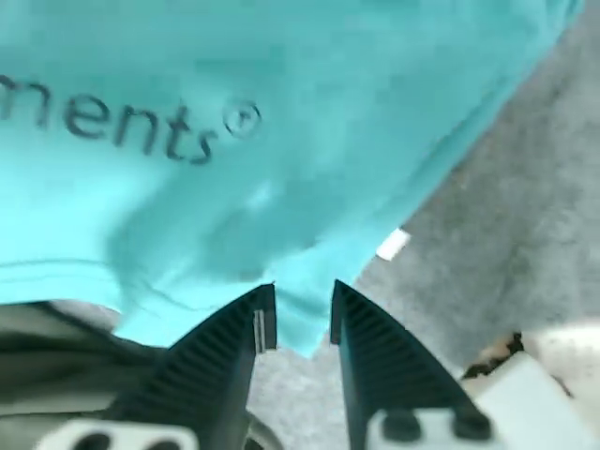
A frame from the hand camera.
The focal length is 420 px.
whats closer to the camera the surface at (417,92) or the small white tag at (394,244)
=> Comparing how far the surface at (417,92) and the small white tag at (394,244) are from the camera, the nearer is the surface at (417,92).
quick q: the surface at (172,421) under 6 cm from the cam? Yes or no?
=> no
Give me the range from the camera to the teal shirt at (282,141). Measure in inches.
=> The distance from the camera to the teal shirt at (282,141) is 5.7 in.
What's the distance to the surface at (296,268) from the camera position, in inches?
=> Relative to the camera, the surface at (296,268) sits at a depth of 6.7 in.
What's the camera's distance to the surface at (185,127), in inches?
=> In camera coordinates, the surface at (185,127) has a depth of 5.3 in.
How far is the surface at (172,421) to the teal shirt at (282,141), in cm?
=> Measured point to point, the surface at (172,421) and the teal shirt at (282,141) are 9.4 cm apart.
